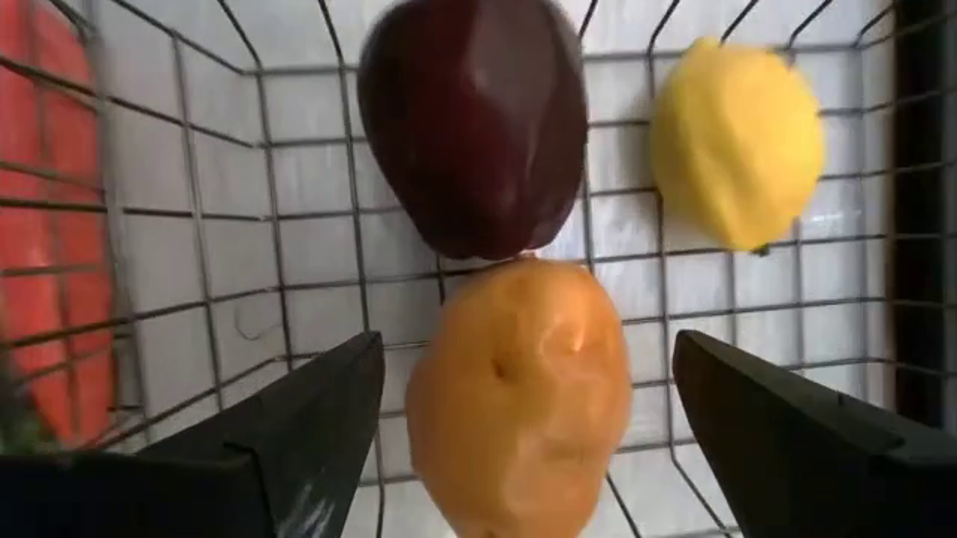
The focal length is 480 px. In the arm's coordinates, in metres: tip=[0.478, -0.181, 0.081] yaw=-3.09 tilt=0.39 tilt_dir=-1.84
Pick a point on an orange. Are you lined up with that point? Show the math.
Orange: pixel (515, 392)
Going straight down, the gripper lands at: (518, 344)
Offset right in the image: about -0.001 m
Offset up in the image: about -0.012 m
Image right, in the arm's axes = (cos(yaw), sin(yaw)) = (cos(-3.09), sin(-3.09)) = (-0.999, -0.052)
Image up, in the arm's axes = (-sin(yaw), cos(yaw)) = (0.052, -0.999)
Move = offset right * image right + offset up * image up = -0.001 * (-0.999, -0.052) + (-0.012) * (0.052, -0.999) = (0.000, 0.012) m
Goal = tip + move = (0.478, -0.181) + (0.000, 0.012) = (0.478, -0.169) m
Distance to move = sqrt(0.000^2 + 0.012^2) = 0.012 m
Lined up (within 0.02 m)? 0.012 < 0.02, so yes
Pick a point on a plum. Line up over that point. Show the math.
Plum: pixel (471, 123)
Going straight down, the gripper lands at: (518, 344)
Offset right in the image: about -0.013 m
Offset up in the image: about 0.054 m
Image right, in the arm's axes = (cos(yaw), sin(yaw)) = (cos(-3.09), sin(-3.09)) = (-0.999, -0.052)
Image up, in the arm's axes = (-sin(yaw), cos(yaw)) = (0.052, -0.999)
Move = offset right * image right + offset up * image up = -0.013 * (-0.999, -0.052) + 0.054 * (0.052, -0.999) = (0.016, -0.053) m
Goal = tip + move = (0.478, -0.181) + (0.016, -0.053) = (0.494, -0.234) m
Distance to move = sqrt(0.016^2 + (-0.053)^2) = 0.055 m
Lined up before moving (within 0.02 m)? 0.055 >= 0.02, so no
